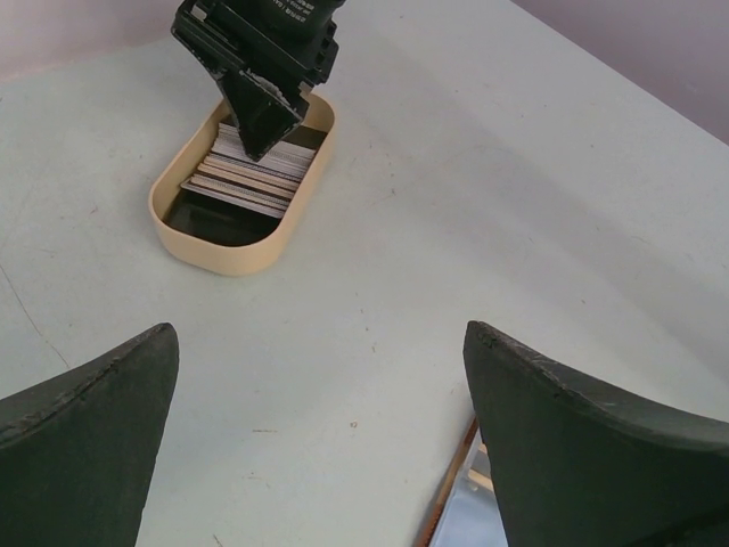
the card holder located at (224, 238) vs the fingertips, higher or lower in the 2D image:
Higher.
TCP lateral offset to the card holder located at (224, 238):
7.4 cm to the left.
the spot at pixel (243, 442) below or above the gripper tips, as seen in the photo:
Below.
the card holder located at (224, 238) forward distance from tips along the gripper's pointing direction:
17.5 cm.
